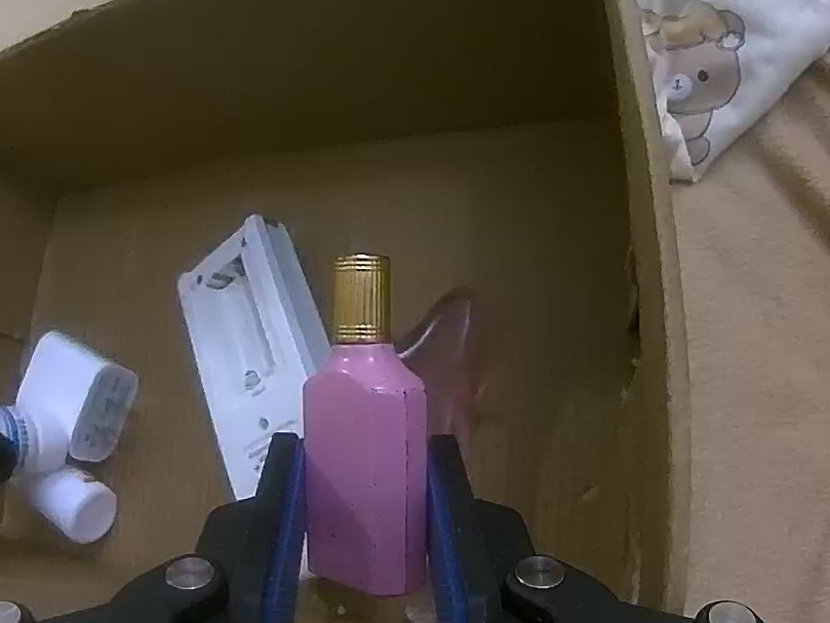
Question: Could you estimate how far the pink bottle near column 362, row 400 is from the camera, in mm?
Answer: The camera is 109 mm from the pink bottle near column 362, row 400.

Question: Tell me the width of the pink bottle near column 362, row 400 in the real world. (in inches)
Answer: Close to 0.9 in.

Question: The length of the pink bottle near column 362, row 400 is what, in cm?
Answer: Looks like 6.5 cm.

